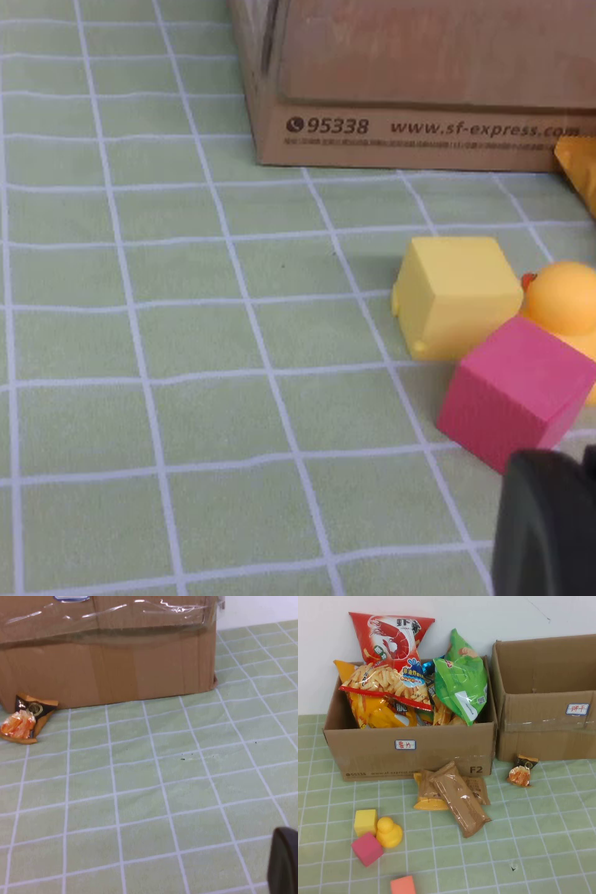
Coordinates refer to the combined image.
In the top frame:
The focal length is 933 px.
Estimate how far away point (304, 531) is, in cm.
30.9
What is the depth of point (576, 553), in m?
0.09
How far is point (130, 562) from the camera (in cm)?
29.3
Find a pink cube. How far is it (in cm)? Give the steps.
Pixel: (515, 392)
Endpoints: (476, 456), (552, 336)
Apparent size = sqrt((552 - 476)**2 + (456 - 336)**2) = 142 px
Physical size ~ 5.1 cm
Depth = focal length * physical size / apparent size = 933 * 5.1 / 142 = 33.5 cm
